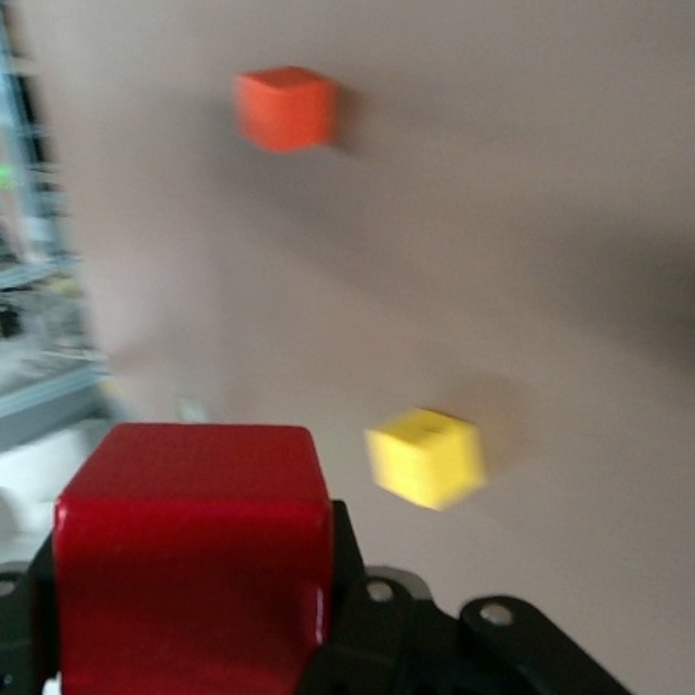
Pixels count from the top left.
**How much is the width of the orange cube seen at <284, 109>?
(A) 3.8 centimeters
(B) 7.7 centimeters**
B

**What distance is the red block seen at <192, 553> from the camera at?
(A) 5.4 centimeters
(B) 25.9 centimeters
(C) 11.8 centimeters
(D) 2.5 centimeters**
C

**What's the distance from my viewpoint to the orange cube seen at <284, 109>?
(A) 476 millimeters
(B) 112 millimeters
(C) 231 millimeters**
A

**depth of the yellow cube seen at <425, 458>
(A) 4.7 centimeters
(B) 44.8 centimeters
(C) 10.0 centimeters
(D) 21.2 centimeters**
B

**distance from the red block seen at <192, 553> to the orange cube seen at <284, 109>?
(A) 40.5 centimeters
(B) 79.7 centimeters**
A

